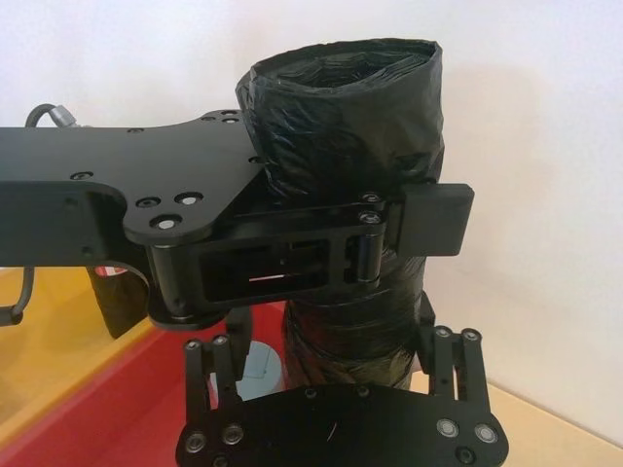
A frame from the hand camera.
Let me know the depth of the roll seen at (342, 107). Reply in plain English.
Answer: Depth: 7.2 cm.
Depth-wise, which is further back, pixel (62, 258) or pixel (398, 340)? Reply in plain English.
Answer: My answer is pixel (398, 340).
Camera-to-pixel (539, 451) range? Reply in plain English.
Answer: 26.0 cm.
9 cm: is pixel (422, 32) farther than that from the camera? Return a boolean.
Answer: true
Pixel (398, 340) and the roll seen at (342, 107): distance? Reply in plain English.
Answer: roughly 10.1 cm
need distance pixel (105, 54) to pixel (35, 46)
Reply in plain English.
Answer: The distance is about 15.1 cm.
Estimate, in the real 3D scene, the distance from pixel (62, 258) to pixel (422, 32). Reply in plain English.
Answer: The distance is about 19.0 cm.
For this image, is pixel (35, 46) less than 87 cm away from the camera? Return a boolean.
Answer: true
